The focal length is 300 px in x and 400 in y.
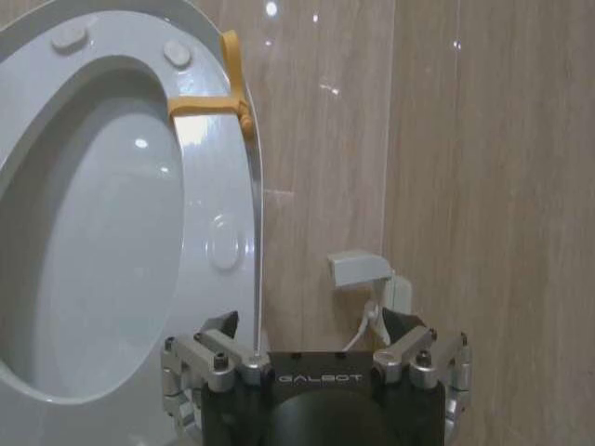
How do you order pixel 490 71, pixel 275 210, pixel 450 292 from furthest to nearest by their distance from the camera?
pixel 275 210
pixel 450 292
pixel 490 71

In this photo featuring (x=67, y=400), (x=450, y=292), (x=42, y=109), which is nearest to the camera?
(x=67, y=400)

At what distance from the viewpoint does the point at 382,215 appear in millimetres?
699

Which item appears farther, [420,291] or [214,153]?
[420,291]

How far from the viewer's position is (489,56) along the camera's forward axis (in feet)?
1.549

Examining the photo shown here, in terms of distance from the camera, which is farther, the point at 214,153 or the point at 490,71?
the point at 490,71

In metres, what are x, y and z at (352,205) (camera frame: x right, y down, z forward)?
(0.120, -0.038, 0.695)

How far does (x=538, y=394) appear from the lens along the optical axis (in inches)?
14.37

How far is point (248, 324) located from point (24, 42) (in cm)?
39.7

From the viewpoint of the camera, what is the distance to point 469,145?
512mm

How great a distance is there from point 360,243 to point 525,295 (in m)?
0.341

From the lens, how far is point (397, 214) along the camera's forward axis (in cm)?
69.9

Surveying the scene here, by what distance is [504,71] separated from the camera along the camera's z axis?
1.444 feet

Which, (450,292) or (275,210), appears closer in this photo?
(450,292)

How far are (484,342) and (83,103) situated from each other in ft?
1.998

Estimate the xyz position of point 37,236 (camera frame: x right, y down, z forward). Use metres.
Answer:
(-0.303, 0.008, 0.347)

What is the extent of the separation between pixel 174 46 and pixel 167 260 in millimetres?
210

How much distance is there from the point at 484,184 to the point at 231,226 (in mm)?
393

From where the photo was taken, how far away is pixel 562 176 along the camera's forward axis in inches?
13.59

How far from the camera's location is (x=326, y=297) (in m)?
0.678

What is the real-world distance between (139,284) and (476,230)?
0.495 metres

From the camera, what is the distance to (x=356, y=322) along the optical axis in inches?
26.65

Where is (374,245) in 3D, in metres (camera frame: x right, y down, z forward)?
(0.169, 0.031, 0.693)
